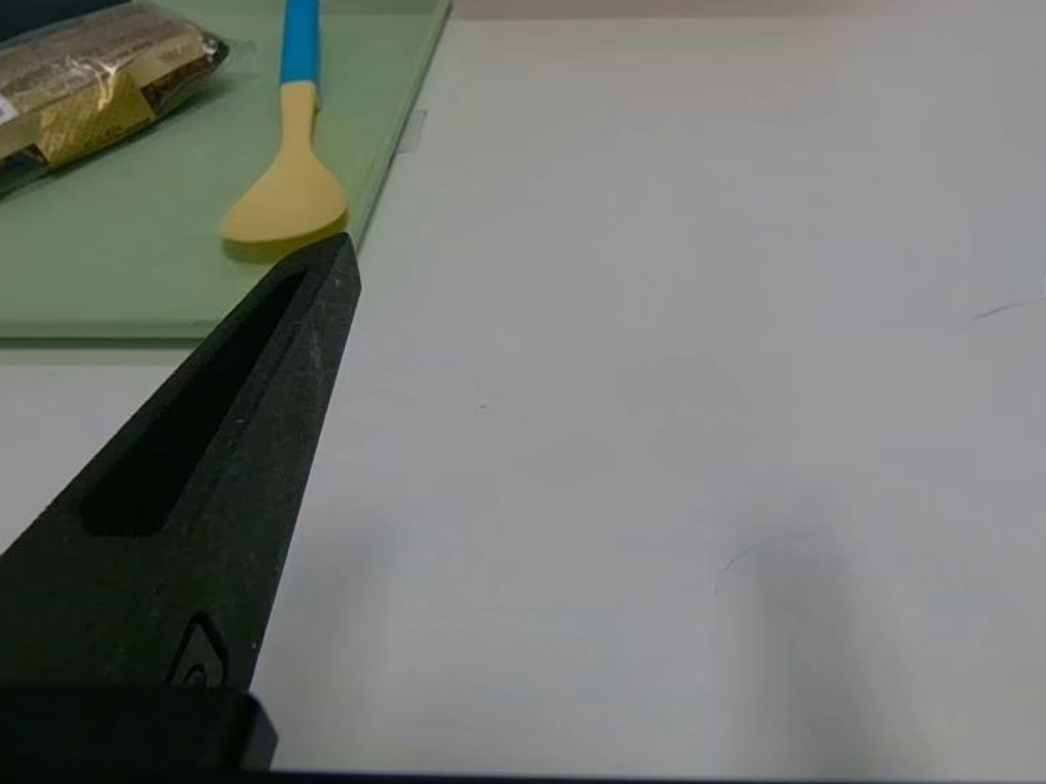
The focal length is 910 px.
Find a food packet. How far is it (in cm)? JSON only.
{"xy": [75, 84], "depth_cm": 32.5}
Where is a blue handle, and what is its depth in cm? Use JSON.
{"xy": [303, 4], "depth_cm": 38.7}
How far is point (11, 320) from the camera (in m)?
0.266
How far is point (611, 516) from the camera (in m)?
0.218
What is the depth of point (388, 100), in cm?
36.4
